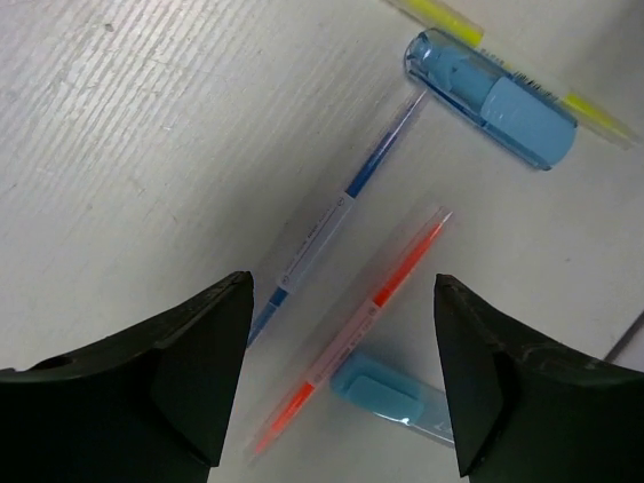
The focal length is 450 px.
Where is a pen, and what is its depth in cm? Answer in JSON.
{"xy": [370, 311], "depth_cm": 21.0}
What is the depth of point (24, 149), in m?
0.157
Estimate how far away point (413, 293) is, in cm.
21.3
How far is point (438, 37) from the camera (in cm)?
17.7
